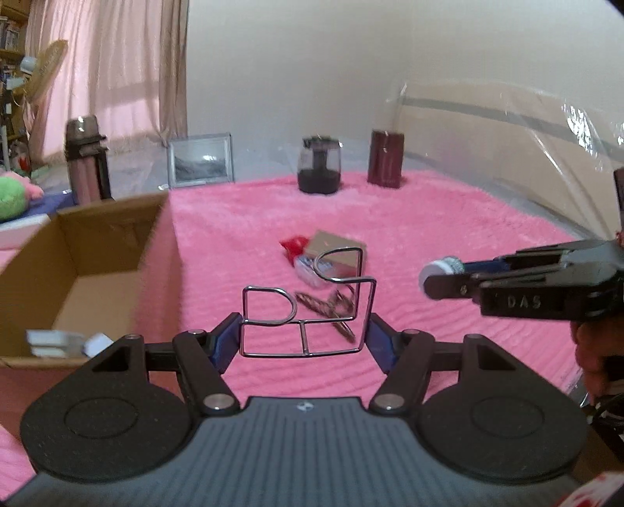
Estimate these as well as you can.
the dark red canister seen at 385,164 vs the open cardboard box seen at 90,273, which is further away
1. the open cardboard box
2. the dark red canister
2
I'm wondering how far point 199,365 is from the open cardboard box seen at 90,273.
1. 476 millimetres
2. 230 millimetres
1
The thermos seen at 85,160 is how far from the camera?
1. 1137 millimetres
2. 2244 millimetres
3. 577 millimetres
3
